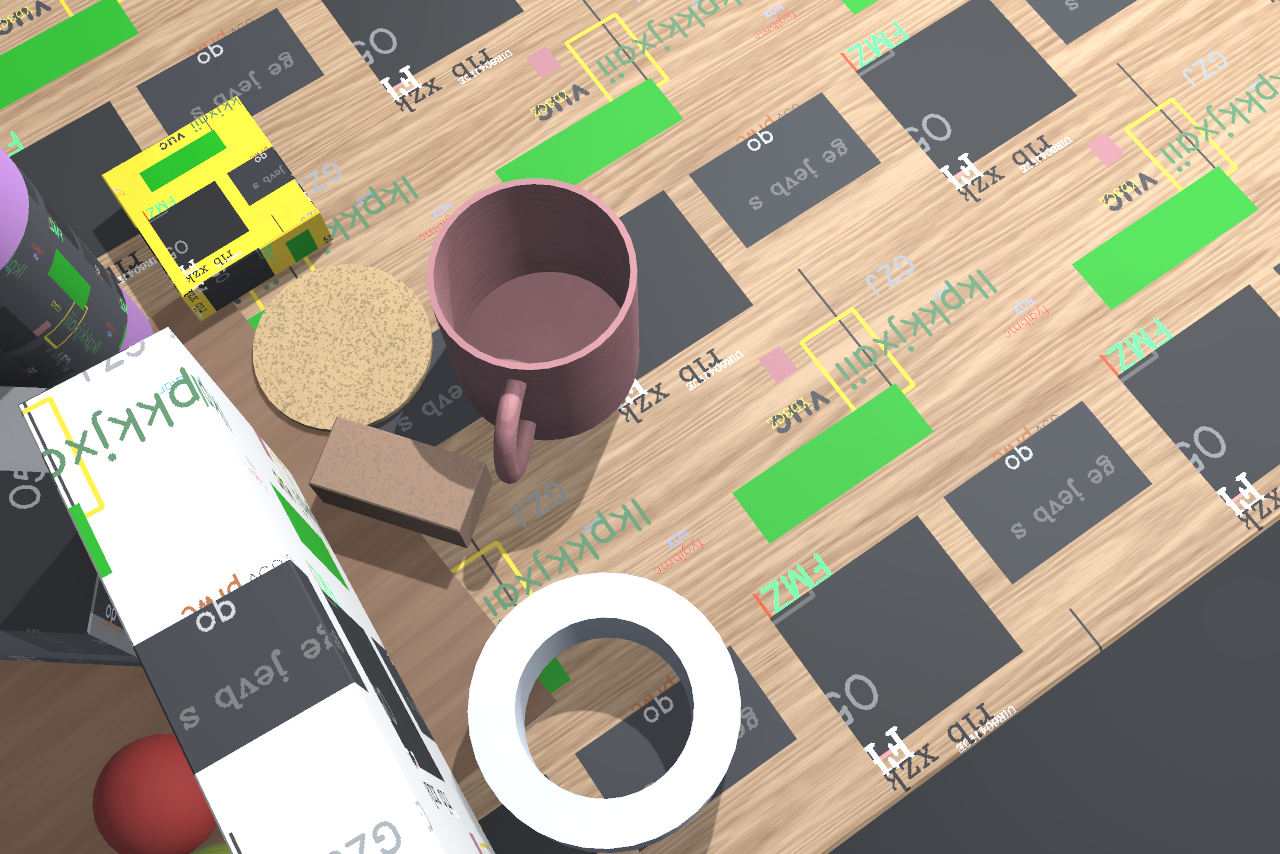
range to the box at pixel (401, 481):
640 mm
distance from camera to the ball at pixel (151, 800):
574 mm
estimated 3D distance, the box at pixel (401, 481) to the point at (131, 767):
166 mm
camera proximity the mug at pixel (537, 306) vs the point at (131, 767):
the point at (131, 767)
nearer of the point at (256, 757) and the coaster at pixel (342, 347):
the point at (256, 757)
